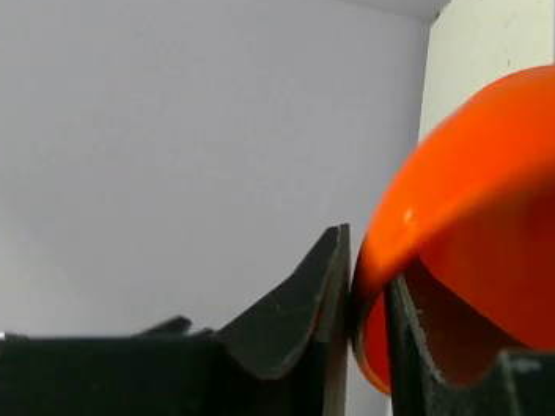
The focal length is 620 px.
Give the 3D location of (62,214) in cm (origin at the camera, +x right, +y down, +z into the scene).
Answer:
(-28.5, 0.6, 88.3)

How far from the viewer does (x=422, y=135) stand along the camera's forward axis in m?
0.899

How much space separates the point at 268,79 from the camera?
0.949 meters

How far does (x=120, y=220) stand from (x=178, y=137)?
0.464 feet

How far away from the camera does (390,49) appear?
3.219ft

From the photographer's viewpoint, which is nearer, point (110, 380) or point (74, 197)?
point (110, 380)

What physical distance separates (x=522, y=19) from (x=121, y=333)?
0.634 metres

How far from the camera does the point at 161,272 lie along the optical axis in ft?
2.895

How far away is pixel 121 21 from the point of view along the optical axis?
940 millimetres

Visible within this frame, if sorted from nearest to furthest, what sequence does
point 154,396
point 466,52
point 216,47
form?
point 154,396 → point 466,52 → point 216,47

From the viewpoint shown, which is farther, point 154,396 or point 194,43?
point 194,43

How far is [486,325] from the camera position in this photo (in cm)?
8.2

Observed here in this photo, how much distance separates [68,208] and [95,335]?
0.173 metres

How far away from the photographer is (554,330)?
18.3cm

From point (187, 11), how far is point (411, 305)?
3.056 ft

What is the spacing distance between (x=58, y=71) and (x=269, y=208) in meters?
0.357

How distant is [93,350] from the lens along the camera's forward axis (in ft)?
0.122

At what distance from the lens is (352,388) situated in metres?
0.867

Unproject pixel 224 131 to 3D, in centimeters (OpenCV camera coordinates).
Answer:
(-7.7, -11.5, 92.8)

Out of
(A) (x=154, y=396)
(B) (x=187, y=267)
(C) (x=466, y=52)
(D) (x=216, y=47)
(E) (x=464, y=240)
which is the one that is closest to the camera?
(A) (x=154, y=396)

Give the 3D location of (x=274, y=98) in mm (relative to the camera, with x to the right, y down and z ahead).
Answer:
(-4, -168, 945)

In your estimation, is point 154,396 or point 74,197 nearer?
point 154,396

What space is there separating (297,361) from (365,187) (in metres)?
0.870
